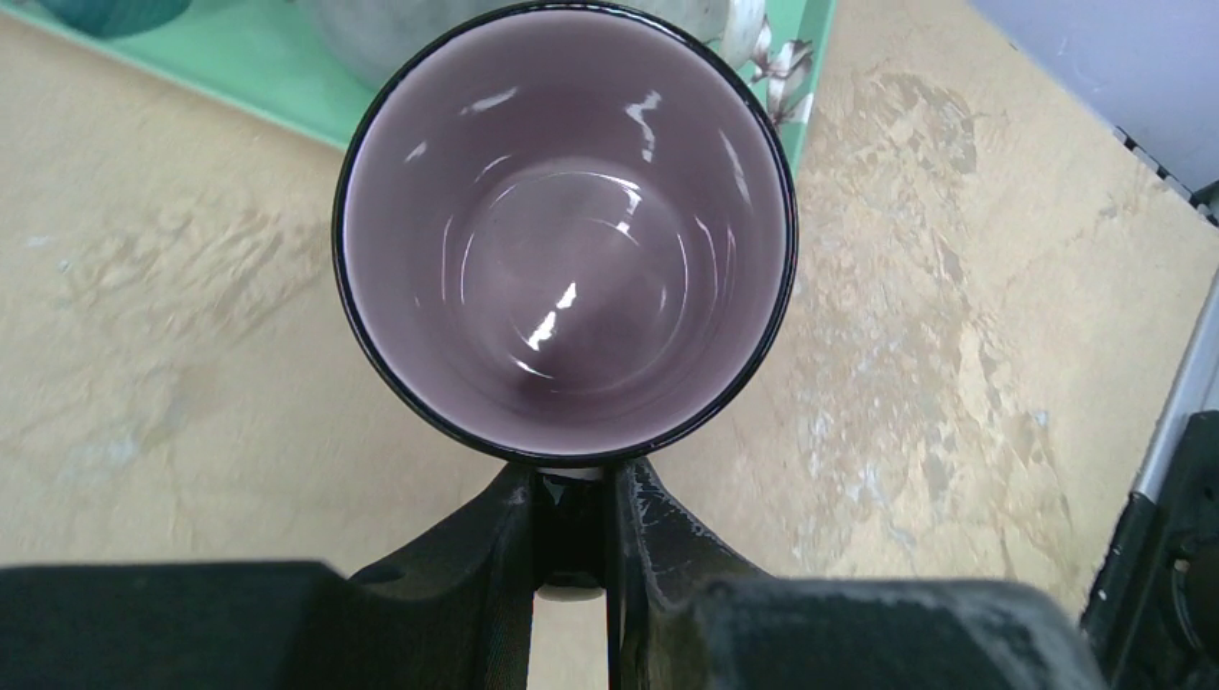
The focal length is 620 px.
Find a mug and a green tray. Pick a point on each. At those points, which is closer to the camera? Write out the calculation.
Mug: pixel (565, 200), depth ~ 14.7 cm
Green tray: pixel (239, 49), depth ~ 25.3 cm
Compare the depths: 14.7 < 25.3
Answer: mug
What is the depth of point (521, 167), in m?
0.14
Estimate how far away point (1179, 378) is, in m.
0.34
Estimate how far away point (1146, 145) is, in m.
0.43
